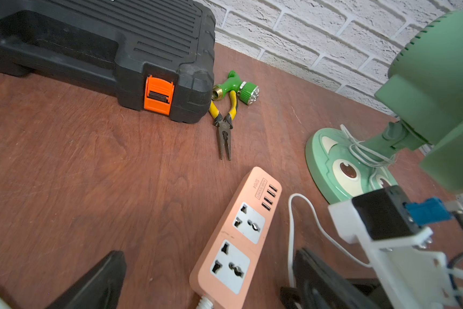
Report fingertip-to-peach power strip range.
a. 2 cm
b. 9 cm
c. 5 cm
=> b.
